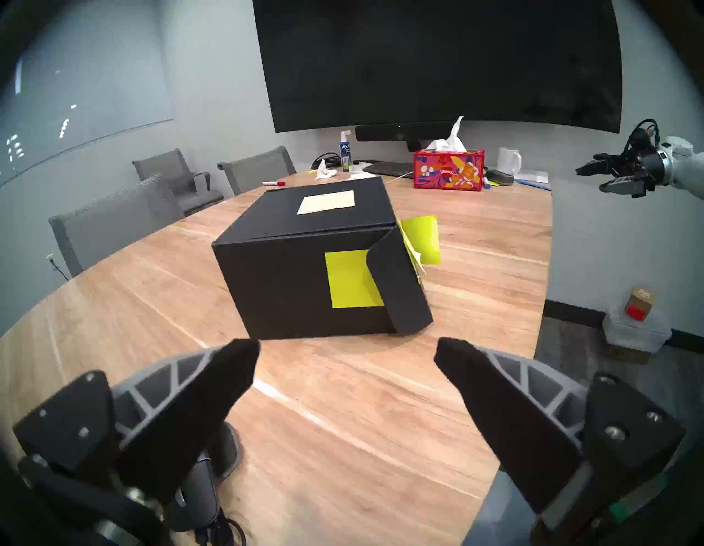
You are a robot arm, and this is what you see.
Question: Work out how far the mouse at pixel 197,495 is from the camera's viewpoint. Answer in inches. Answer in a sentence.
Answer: Seen from the camera, the mouse at pixel 197,495 lies at a depth of 6.9 inches.

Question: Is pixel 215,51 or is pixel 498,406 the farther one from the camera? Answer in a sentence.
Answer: Looking at pixel 215,51 and pixel 498,406, the one further back is pixel 215,51.

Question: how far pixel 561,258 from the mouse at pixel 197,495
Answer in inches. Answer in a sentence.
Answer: A straight line from pixel 561,258 to the mouse at pixel 197,495 would be 59.6 inches long.

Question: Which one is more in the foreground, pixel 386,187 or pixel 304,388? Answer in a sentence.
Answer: Of pixel 386,187 and pixel 304,388, the one in front from the camera's view is pixel 304,388.

